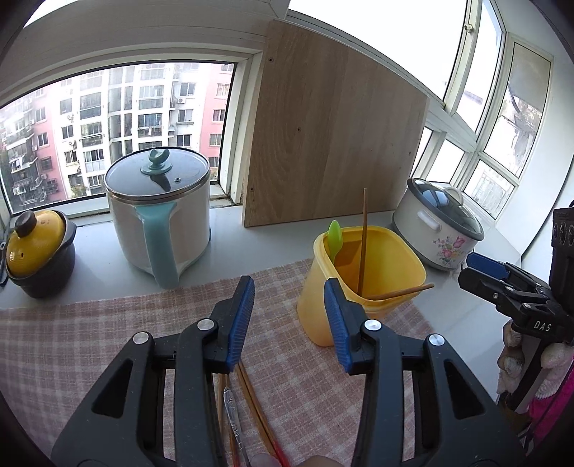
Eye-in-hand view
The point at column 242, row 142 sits 412 millimeters from the camera.
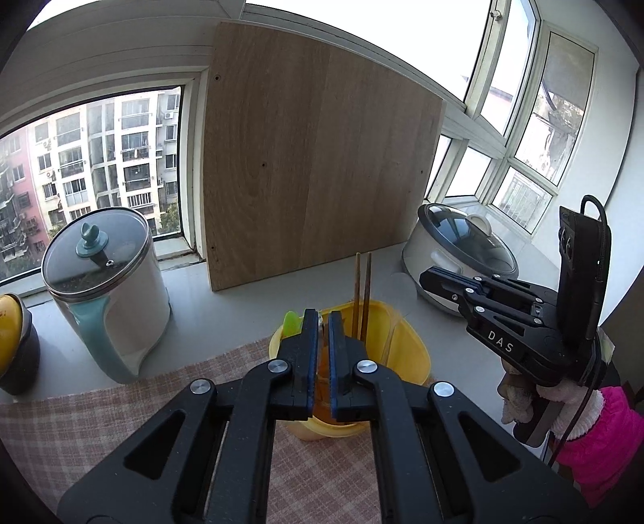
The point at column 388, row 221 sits 578 millimeters from the camera.
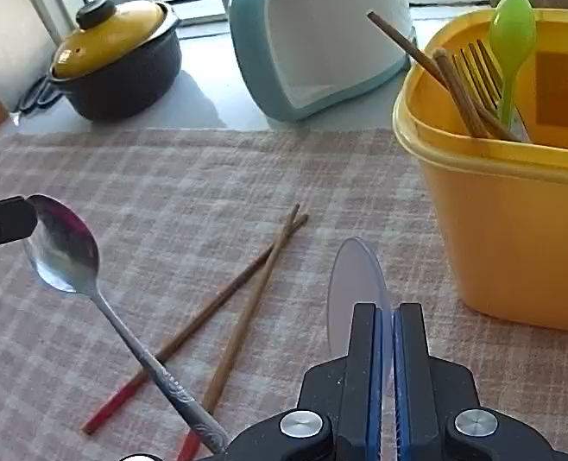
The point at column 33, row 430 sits 336 millimeters from the camera.
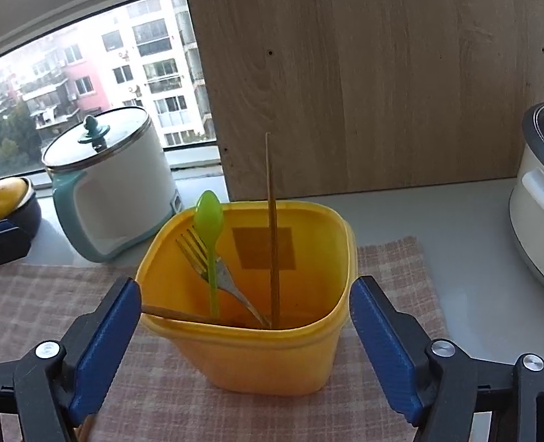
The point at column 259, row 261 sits 298 millimeters from the camera.
